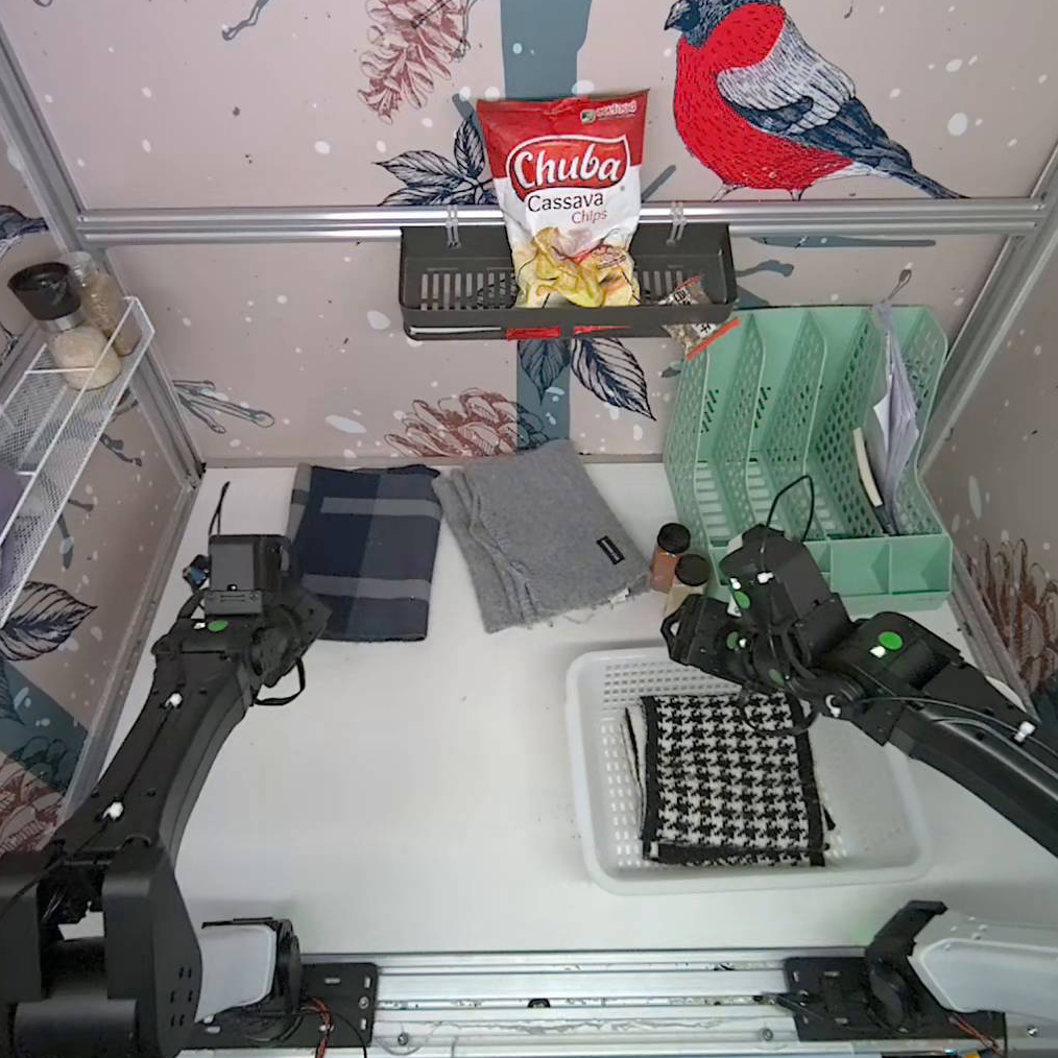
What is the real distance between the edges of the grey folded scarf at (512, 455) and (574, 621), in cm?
29.9
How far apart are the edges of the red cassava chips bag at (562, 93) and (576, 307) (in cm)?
22.0
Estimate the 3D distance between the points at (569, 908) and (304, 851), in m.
0.301
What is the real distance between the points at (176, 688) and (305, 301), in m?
0.687
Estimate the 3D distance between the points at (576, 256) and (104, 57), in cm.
55.3
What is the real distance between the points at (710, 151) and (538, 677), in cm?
69.4
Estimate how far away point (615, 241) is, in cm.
88.3
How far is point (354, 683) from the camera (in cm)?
100.1
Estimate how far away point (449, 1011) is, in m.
0.759
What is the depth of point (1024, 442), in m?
1.010
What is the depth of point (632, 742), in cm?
86.5
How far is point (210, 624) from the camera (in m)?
0.623
